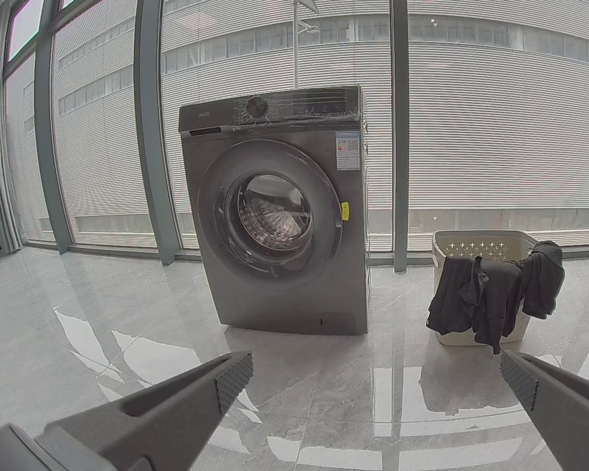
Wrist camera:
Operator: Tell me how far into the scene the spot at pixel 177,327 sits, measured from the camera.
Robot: 113.1 cm from the camera.
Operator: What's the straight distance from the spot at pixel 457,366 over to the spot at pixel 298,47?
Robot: Around 158.4 cm, point to point.
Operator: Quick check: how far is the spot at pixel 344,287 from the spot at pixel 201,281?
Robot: About 96.4 cm.
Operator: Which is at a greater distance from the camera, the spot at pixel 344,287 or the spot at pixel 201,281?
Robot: My answer is the spot at pixel 201,281.
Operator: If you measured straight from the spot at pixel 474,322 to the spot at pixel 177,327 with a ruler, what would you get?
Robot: Around 114.6 cm.
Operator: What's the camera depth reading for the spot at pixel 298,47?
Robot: I'd say 122.0 cm.
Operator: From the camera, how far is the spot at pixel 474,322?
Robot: That's 65.8 cm.
